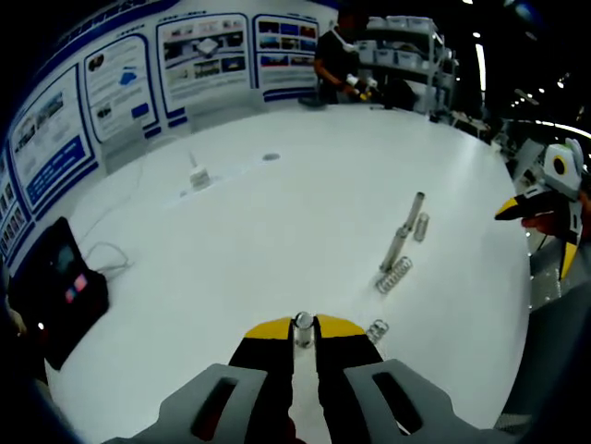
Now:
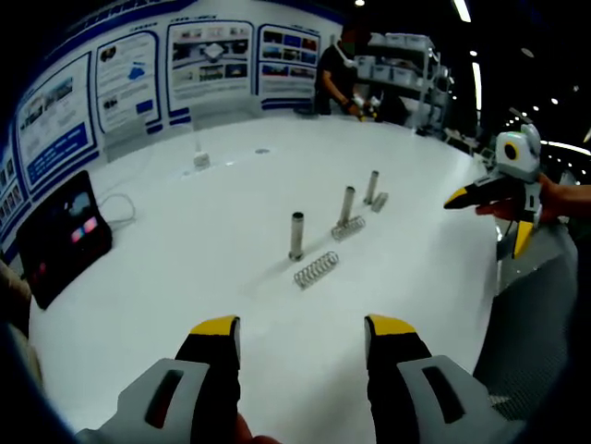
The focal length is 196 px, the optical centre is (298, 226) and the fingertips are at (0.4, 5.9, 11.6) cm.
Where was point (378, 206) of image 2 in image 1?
[421, 233]
